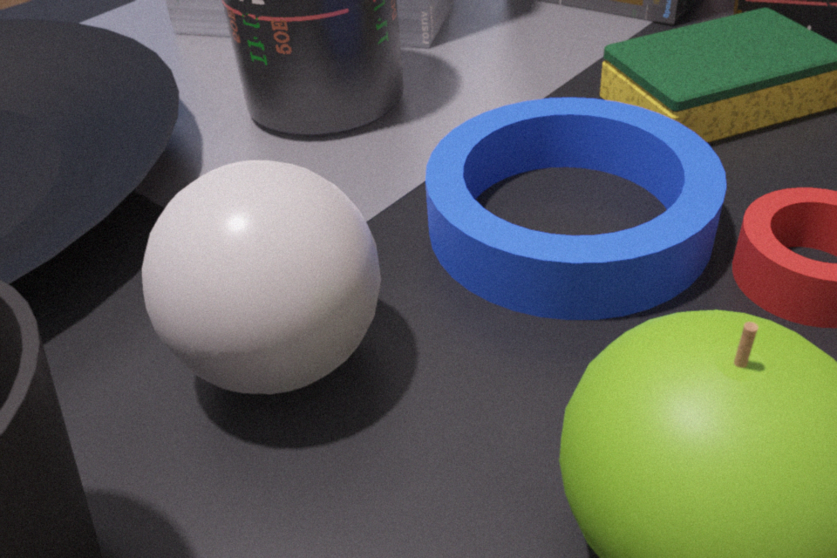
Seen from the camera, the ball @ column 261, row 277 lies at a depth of 0.196m.
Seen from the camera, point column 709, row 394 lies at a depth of 0.152m.
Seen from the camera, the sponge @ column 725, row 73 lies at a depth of 0.319m.
